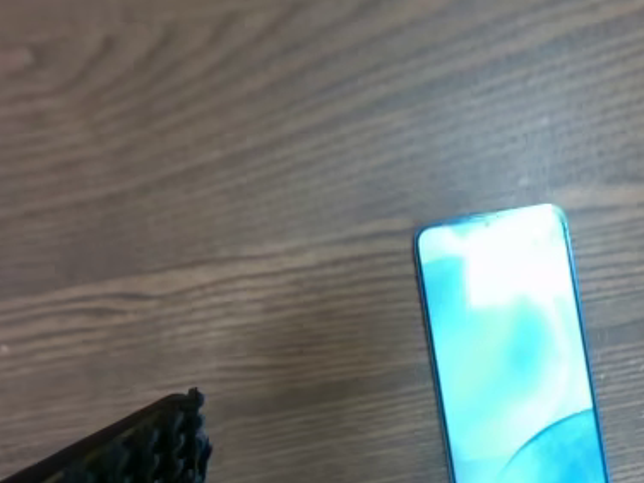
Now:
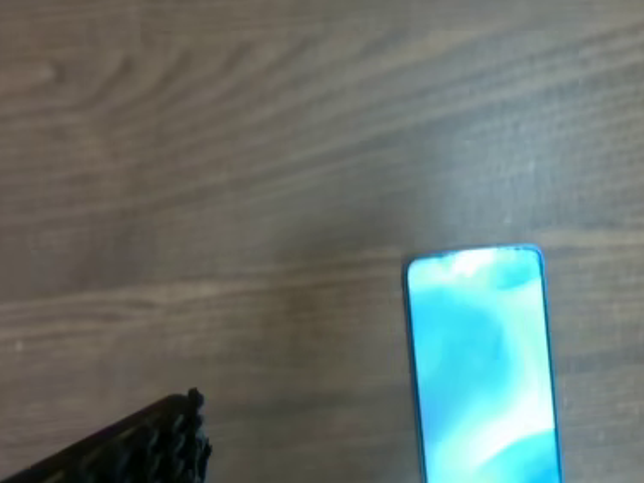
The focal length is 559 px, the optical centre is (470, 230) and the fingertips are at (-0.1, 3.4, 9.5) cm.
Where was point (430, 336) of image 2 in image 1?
[448, 313]
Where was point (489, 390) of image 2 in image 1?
[516, 370]
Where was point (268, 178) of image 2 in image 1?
[262, 153]
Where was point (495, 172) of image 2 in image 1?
[507, 129]
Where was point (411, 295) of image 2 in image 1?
[424, 268]
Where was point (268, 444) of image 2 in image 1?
[278, 440]
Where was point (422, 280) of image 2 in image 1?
[434, 251]
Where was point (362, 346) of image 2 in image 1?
[373, 328]
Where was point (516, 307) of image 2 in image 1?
[540, 275]
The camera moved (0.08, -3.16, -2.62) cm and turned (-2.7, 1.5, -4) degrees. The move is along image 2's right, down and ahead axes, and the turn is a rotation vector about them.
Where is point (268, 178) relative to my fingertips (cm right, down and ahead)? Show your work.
In image 1: (262, 153)
Lens distortion: small
Without the rotation = (262, 153) rotated by (2.7, -1.5, 4) degrees = (250, 110)
Disparity in y = 110 - 178 = -68 px
Pixels from centre = 110 - 230 = -120 px
Depth = (focal length * move down - pixels from centre * move ahead) / disparity = (559 * (-3.16) - (-120) * (-2.62)) / (-68) = (-1766.44 - 314.4) / (-68) = -2080.84 / (-68) = 30.6 cm
Right of the camera = (x - centre x) * depth / focal length = (268 - 470) * 30.6 / 559 = -11.1 cm
Down from the camera = (y - centre y) * depth / focal length = (178 - 230) * 30.6 / 559 = -2.8 cm
From the fingertips = (right, down, depth) - fingertips = (-11.1, -2.8, 30.6) - (-0.1, 3.4, 9.5) = (-11.0, -6.2, 21.1) cm
If I closed now, would that point be between the fingertips? no
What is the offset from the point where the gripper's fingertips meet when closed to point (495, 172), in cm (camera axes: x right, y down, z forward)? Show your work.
In image 1: (507, 129)
Lens distortion: small
Without the rotation = (507, 129) rotated by (2.7, -1.5, 4) degrees = (501, 104)
Disparity in y = 104 - 172 = -68 px
Pixels from centre = 104 - 230 = -126 px
Depth = (focal length * move down - pixels from centre * move ahead) / disparity = (559 * (-3.16) - (-126) * (-2.62)) / (-68) = (-1766.44 - 330.12) / (-68) = -2096.56 / (-68) = 30.8 cm
Right of the camera = (x - centre x) * depth / focal length = (495 - 470) * 30.8 / 559 = 1.4 cm
Down from the camera = (y - centre y) * depth / focal length = (172 - 230) * 30.8 / 559 = -3.2 cm
From the fingertips = (right, down, depth) - fingertips = (1.4, -3.2, 30.8) - (-0.1, 3.4, 9.5) = (1.5, -6.6, 21.3) cm
If I closed now, would that point be between the fingertips? no
